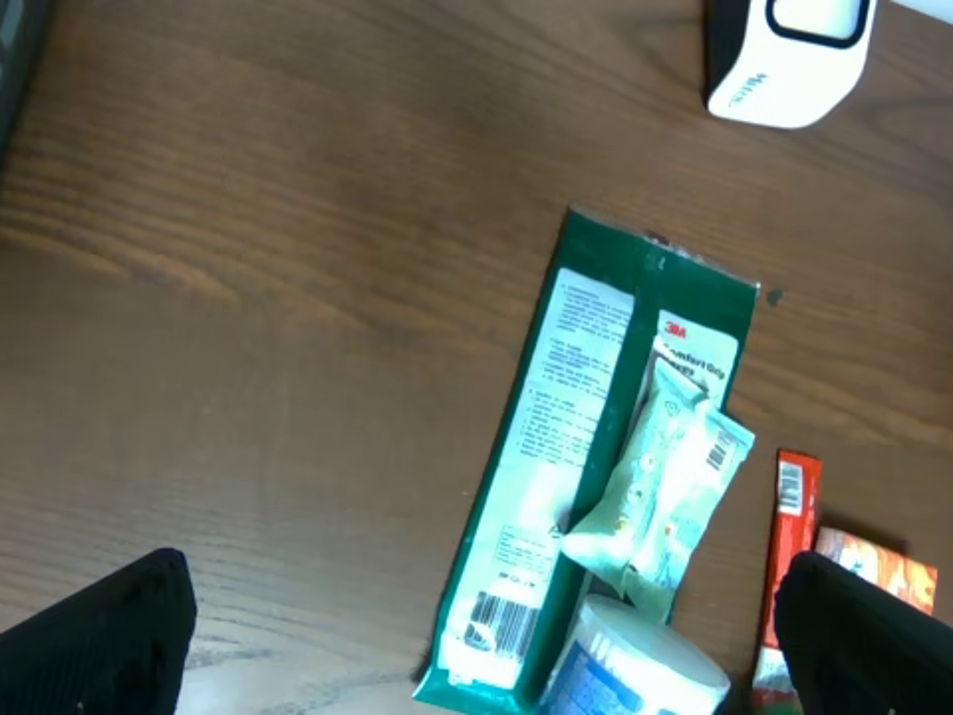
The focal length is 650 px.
Starting above the barcode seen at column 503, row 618, does the gripper need to move left in the image to reach the red packet seen at column 799, row 465? Format: JSON Answer: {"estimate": "no"}
Imagine a barrier running down the right edge of the frame. Which would be nearer to it sideways, the barcode or the red packet seen at column 799, row 465? Format: JSON Answer: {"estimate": "the red packet"}
